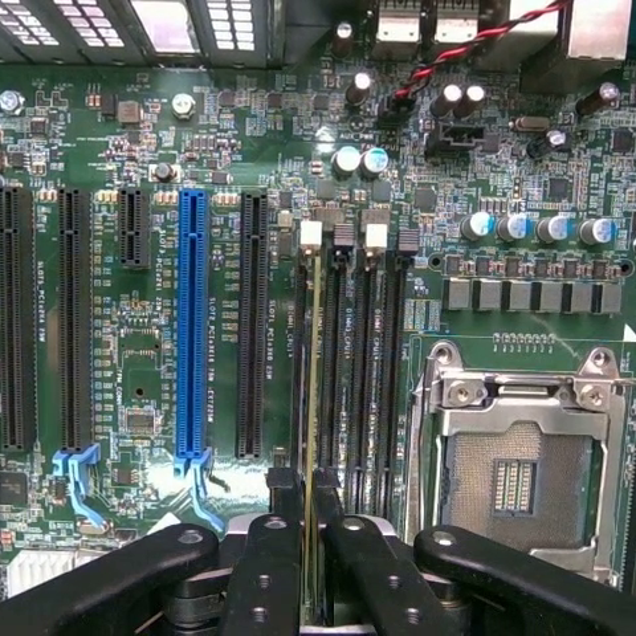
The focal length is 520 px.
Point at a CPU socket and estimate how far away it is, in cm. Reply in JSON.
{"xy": [516, 482], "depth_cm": 18.8}
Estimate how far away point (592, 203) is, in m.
0.181
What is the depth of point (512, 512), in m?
0.188
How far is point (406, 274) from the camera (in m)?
0.181
